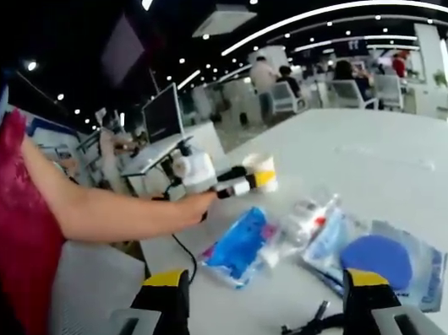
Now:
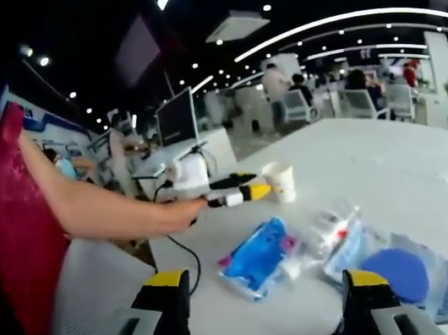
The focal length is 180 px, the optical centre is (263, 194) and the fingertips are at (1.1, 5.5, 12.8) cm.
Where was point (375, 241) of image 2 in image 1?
[356, 228]
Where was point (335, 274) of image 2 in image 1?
[314, 261]
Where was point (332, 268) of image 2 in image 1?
[311, 255]
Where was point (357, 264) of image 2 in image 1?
[336, 251]
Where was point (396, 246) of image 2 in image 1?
[376, 233]
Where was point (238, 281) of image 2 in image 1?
[221, 270]
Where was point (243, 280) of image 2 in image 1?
[226, 269]
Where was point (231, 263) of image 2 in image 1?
[213, 253]
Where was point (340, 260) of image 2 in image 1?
[319, 247]
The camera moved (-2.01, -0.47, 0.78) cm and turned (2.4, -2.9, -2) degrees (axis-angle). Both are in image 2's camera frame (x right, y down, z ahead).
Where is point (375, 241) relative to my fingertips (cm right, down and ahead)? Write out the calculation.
Same point in image 1: (356, 228)
Lens distortion: too large to triangulate
Depth by eye ~ 23.4 cm
Right of the camera ~ 17.6 cm
Down from the camera ~ 7.5 cm
From the fingertips = (right, down, depth) - fingertips = (17.6, 7.5, 23.4) - (1.1, 5.5, 12.8) = (16.5, 2.0, 10.6) cm
Would the fingertips close on that exact spot? no
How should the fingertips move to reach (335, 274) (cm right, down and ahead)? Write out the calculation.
Same point in image 1: (314, 261)
Lens distortion: too large to triangulate
Depth by eye ~ 21.5 cm
Right of the camera ~ 9.9 cm
Down from the camera ~ 11.1 cm
From the fingertips = (right, down, depth) - fingertips = (9.9, 11.1, 21.5) - (1.1, 5.5, 12.8) = (8.8, 5.6, 8.7) cm
Would the fingertips close on that exact spot? no
